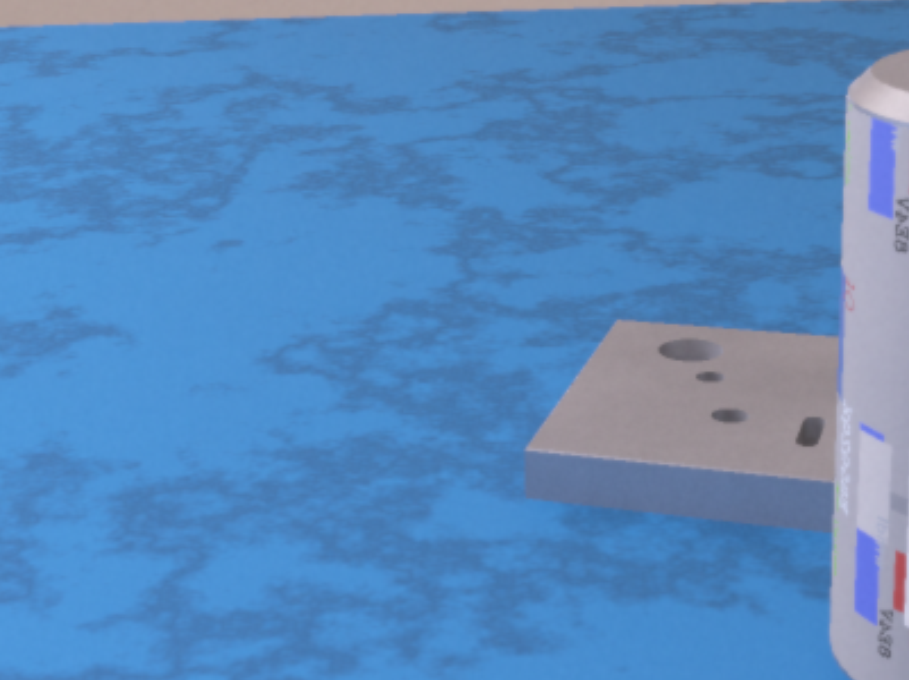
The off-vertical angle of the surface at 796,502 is 0 deg.
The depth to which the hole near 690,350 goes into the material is 0.5 centimeters.
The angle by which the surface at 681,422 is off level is 0 deg.
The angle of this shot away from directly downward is 70 deg.
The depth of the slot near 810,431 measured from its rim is 0.6 centimeters.
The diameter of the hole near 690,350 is 1.8 centimeters.
